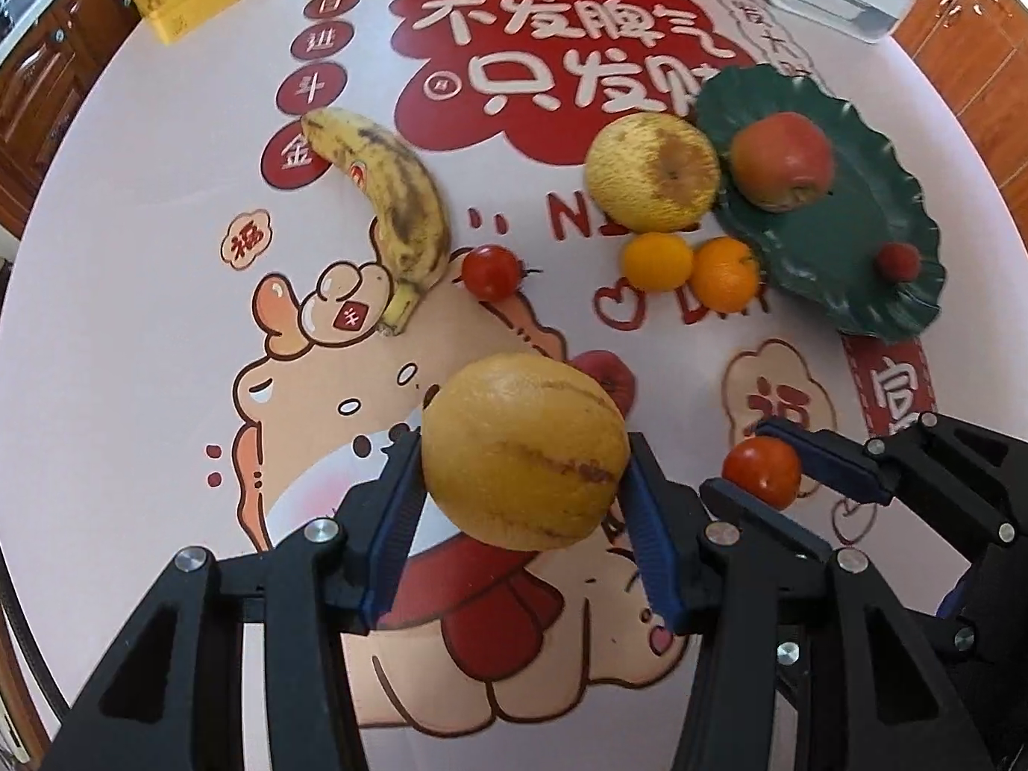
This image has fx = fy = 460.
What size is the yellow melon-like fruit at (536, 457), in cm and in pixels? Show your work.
Physical size ~ 4.8 cm
Opposite edges: (423, 415), (616, 488)
Size in pixels = sqrt((616 - 423)**2 + (488 - 415)**2) = 206 px
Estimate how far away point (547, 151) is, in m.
0.265
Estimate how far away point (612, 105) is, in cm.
28.6
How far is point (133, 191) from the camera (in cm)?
23.8
